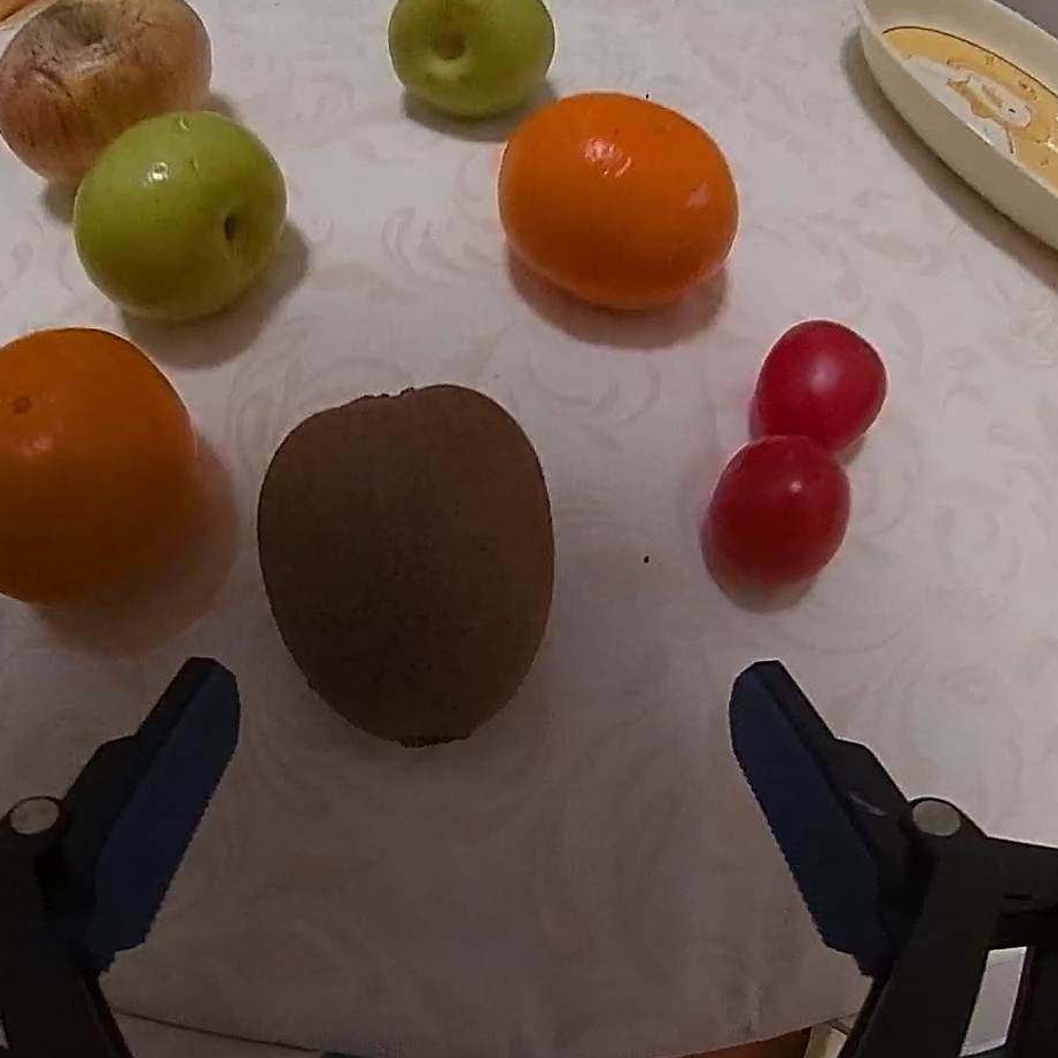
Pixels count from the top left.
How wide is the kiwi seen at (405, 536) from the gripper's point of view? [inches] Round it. 2 in
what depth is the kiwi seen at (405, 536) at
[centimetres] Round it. 11 cm
